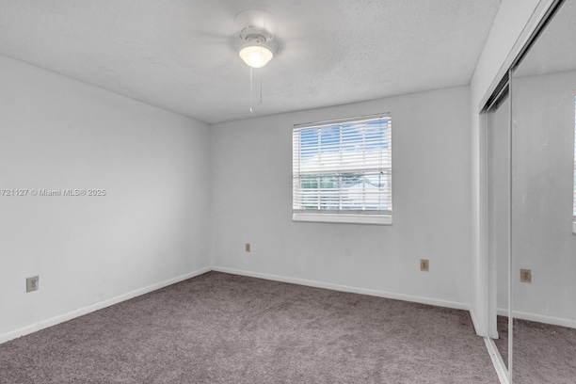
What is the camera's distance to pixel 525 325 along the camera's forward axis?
1.56m

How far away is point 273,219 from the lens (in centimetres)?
420

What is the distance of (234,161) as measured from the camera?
4489mm

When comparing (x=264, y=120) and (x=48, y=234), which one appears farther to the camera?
(x=264, y=120)

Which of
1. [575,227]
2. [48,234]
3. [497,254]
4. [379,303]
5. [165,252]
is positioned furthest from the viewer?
[165,252]

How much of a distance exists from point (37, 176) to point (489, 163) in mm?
3858

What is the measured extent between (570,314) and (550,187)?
509 millimetres

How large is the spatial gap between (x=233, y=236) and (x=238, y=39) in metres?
2.99

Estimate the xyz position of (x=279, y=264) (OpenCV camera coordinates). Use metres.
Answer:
(-0.13, 1.02, 4.15)

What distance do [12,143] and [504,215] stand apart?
3.75 metres

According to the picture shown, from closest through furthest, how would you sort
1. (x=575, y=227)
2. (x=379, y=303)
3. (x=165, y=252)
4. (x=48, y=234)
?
(x=575, y=227)
(x=48, y=234)
(x=379, y=303)
(x=165, y=252)

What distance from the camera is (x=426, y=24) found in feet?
6.63

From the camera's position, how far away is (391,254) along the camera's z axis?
3.45m

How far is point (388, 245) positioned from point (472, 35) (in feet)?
7.19

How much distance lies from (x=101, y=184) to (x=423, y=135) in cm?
353

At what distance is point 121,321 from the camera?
2800mm

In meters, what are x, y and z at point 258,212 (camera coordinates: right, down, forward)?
(-0.43, 0.29, 4.31)

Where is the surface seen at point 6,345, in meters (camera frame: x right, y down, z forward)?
(-2.21, 1.21, 2.32)

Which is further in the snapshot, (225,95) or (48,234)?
(225,95)

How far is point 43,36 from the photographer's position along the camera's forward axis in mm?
2137

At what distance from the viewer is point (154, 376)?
1948 millimetres

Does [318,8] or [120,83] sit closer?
[318,8]

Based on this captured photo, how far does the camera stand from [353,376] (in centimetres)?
197
